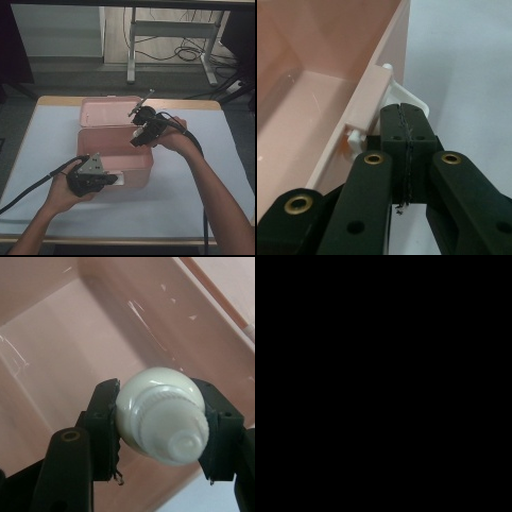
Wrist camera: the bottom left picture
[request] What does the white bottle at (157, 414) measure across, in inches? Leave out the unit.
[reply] 1.2
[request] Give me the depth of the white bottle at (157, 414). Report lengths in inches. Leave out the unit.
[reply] 2.9
